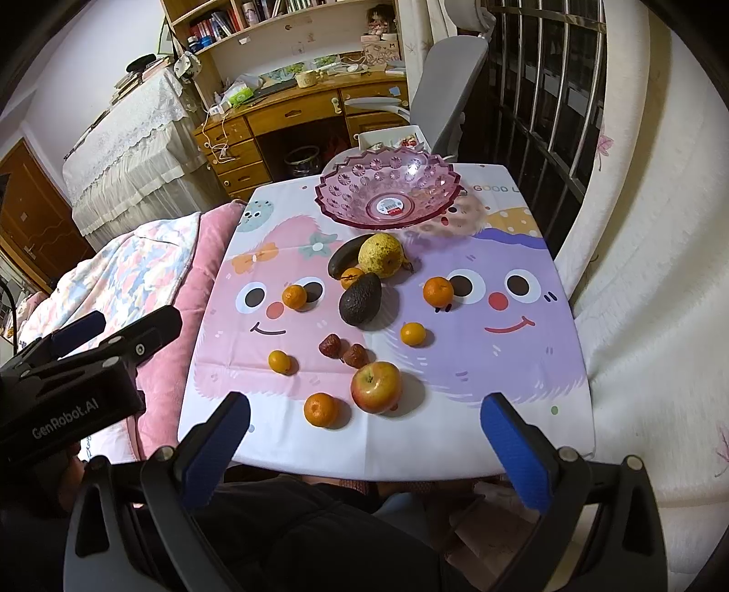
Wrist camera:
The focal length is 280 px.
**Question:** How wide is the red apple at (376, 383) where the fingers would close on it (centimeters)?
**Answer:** 6 centimeters

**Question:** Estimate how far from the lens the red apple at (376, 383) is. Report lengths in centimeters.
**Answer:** 32 centimeters

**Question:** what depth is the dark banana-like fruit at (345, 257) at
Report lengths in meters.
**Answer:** 0.46 meters

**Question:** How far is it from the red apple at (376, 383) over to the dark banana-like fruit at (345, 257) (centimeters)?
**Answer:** 23 centimeters

